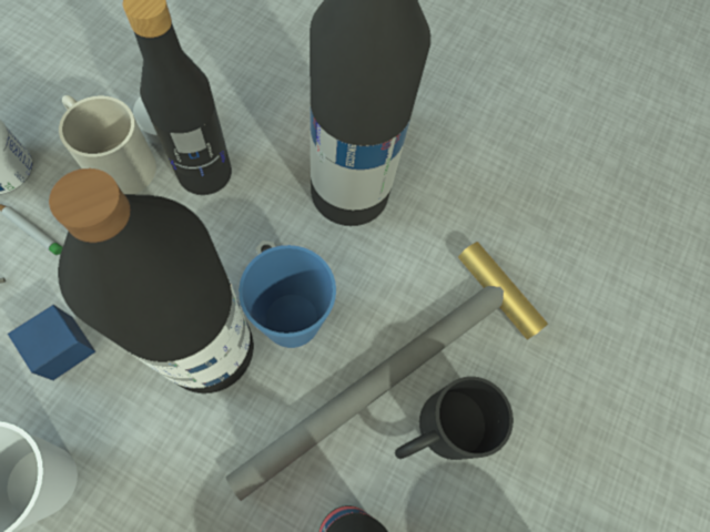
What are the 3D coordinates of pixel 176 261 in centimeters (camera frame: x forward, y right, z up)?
(29.1, -9.6, 0.3)

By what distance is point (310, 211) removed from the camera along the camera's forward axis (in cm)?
59.4

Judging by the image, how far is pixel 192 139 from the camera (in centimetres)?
49.5

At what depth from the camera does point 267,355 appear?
1.751 ft

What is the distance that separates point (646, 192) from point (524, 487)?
1.207 ft

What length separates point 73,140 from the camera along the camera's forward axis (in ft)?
1.784

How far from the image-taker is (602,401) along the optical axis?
0.541 meters

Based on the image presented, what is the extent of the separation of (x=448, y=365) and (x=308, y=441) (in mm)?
158

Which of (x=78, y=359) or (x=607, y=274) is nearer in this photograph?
(x=78, y=359)

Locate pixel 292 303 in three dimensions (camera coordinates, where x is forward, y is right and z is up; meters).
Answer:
(0.550, -0.064, -0.038)

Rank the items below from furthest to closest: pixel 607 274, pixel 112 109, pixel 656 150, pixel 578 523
1. pixel 656 150
2. pixel 607 274
3. pixel 112 109
4. pixel 578 523

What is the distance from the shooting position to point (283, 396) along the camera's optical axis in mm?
521

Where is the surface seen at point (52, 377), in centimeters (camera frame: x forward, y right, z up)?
(50.2, -28.0, -10.3)

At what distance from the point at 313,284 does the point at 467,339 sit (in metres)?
0.170

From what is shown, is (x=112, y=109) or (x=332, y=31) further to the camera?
(x=112, y=109)

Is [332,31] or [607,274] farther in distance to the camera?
[607,274]

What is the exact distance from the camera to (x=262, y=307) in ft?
1.724

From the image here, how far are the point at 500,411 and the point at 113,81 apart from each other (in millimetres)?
560

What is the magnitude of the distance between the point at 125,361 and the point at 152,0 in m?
0.321

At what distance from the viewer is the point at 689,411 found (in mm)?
544

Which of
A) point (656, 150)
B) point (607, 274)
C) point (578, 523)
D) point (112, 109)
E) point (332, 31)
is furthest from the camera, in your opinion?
point (656, 150)

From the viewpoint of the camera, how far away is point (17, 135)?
60.1cm

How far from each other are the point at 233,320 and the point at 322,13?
227 millimetres
